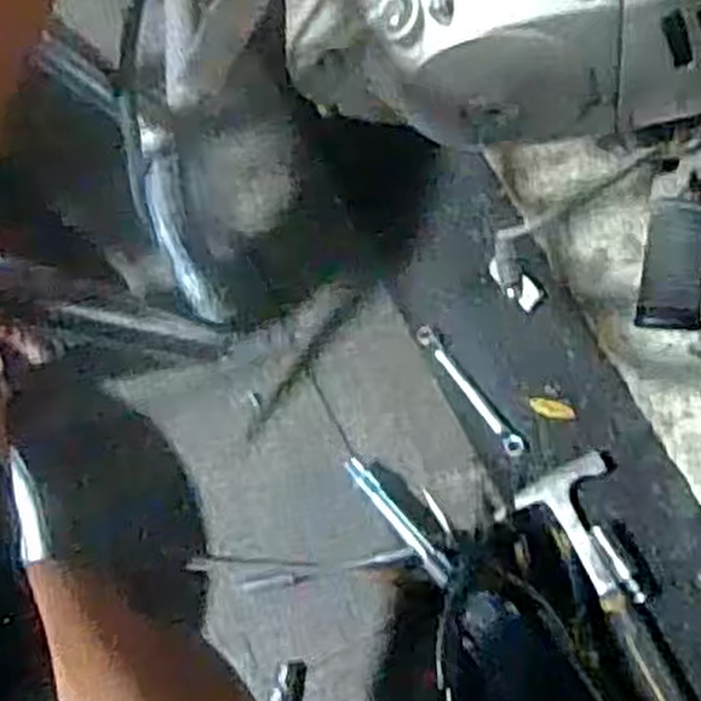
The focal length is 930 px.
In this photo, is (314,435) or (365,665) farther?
(314,435)

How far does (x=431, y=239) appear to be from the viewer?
0.977m

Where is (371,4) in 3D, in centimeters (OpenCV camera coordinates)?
(1.3, -19.4, 53.6)

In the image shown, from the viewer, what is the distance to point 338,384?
3.110 ft

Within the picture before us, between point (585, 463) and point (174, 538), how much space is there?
1.279ft

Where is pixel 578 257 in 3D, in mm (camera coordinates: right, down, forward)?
(230, -94, 928)

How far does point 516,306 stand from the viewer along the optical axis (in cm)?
92.2

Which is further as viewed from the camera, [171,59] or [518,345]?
[518,345]

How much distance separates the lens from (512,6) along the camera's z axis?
1.658 ft

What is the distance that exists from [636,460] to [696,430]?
0.219 ft

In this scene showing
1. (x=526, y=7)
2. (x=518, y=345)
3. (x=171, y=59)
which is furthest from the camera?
(x=518, y=345)

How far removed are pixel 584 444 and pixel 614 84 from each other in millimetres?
414

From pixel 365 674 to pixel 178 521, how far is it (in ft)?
0.738

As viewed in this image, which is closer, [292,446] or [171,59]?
[171,59]

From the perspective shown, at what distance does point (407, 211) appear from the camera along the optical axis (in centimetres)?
99.2

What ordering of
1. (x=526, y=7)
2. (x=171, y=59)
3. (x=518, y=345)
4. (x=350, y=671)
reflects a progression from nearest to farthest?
(x=526, y=7)
(x=171, y=59)
(x=350, y=671)
(x=518, y=345)

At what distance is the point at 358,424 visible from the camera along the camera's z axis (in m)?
0.925

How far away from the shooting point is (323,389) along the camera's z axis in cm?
94.7

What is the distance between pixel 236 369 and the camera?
0.949 meters

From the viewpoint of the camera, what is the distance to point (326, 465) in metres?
0.915

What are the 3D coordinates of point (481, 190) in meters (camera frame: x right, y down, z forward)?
(0.137, -0.166, 0.971)

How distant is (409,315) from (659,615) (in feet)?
1.255

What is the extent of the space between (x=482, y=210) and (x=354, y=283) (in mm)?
154
